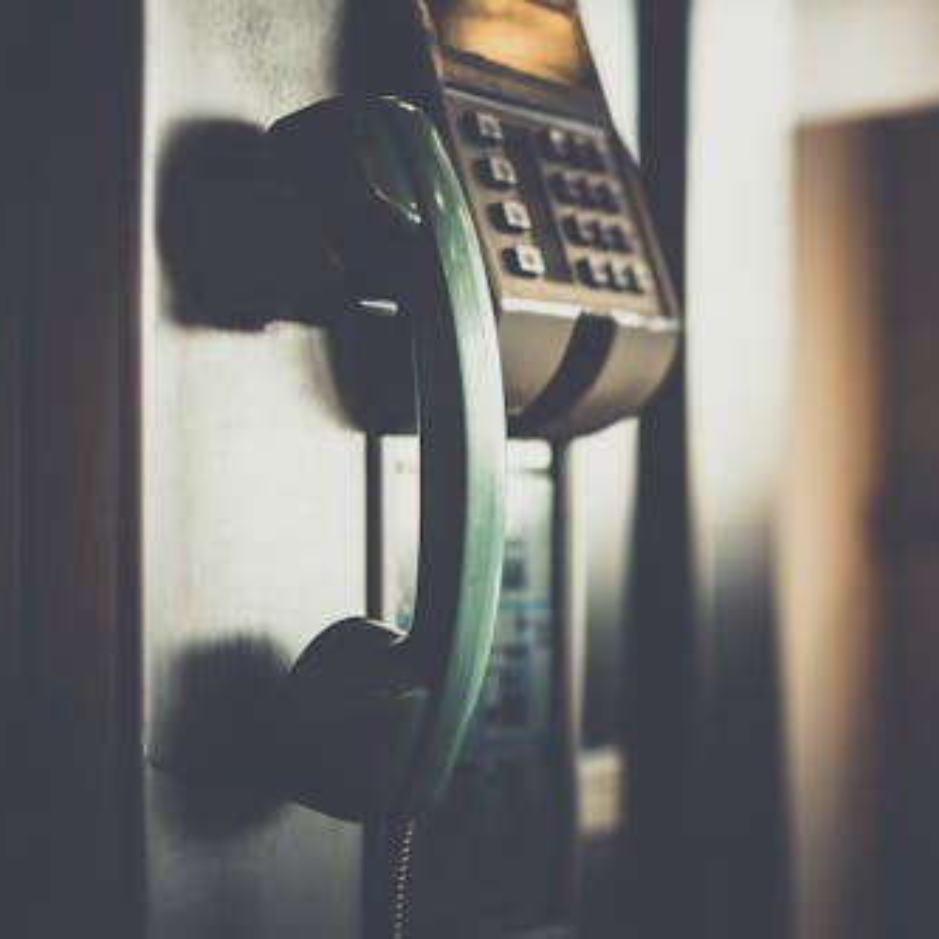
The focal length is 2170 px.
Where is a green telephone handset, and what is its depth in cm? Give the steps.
Location: (441, 291)
Opposite edges: (401, 816), (407, 105)
Size in the image = sqrt((407 - 401)^2 + (816 - 105)^2) = 711 px
Real size ≈ 20.8 cm
Distance = focal length * real size / size in the image = 2170 * 20.8 / 711 = 63.5 cm
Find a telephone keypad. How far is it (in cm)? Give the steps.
Location: (551, 204)
Opposite edges: (466, 100), (635, 308)
Size in the image = sqrt((635 - 466)^2 + (308 - 100)^2) = 268 px
Real size ≈ 8.7 cm
Distance = focal length * real size / size in the image = 2170 * 8.7 / 268 = 70.4 cm
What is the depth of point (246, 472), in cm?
64.9
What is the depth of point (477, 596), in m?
0.630
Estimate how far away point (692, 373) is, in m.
0.840
